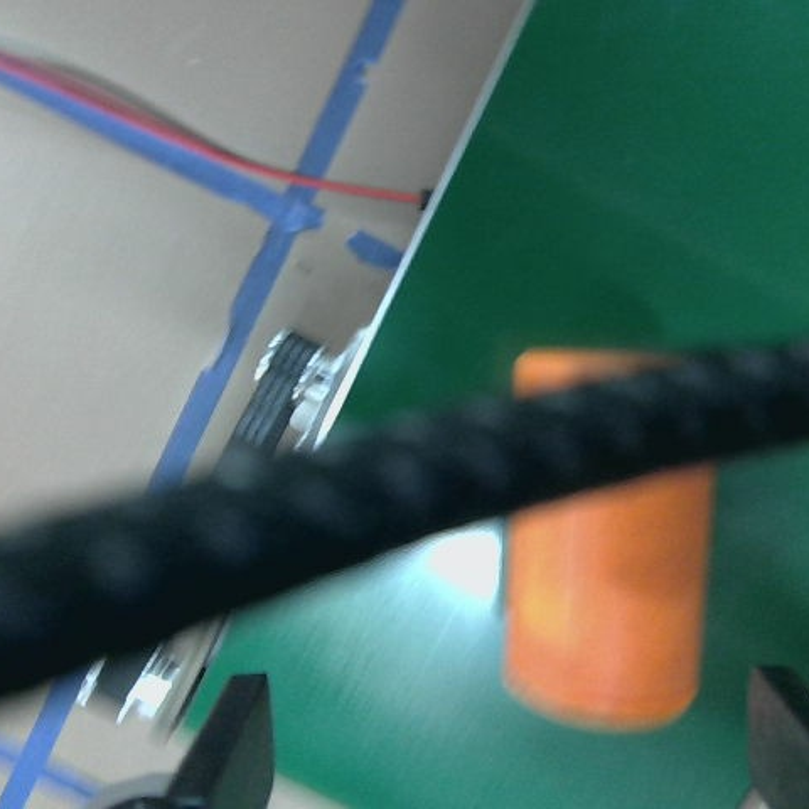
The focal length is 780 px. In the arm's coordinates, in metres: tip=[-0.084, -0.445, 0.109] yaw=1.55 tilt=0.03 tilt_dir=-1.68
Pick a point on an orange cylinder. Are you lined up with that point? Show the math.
Orange cylinder: at (604, 563)
Going straight down, the gripper lands at: (495, 600)
Gap right in the image ≈ 0.025 m
Gap up in the image ≈ 0.020 m
Image right, in the arm's axes = (cos(yaw), sin(yaw)) = (cos(1.55), sin(1.55)) = (0.021, 1.000)
Image up, in the arm's axes = (-sin(yaw), cos(yaw)) = (-1.000, 0.021)
Move = gap right × image right + gap up × image up = 0.025 × (0.021, 1.000) + 0.020 × (-1.000, 0.021) = (-0.019, 0.025) m
Goal = tip + move = (-0.084, -0.445) + (-0.019, 0.025) = (-0.103, -0.420) m
Length of the move = √((-0.019)² + 0.025²) = 0.031 m
Lined up (within 0.02 m)? 0.031 ≥ 0.02, so no
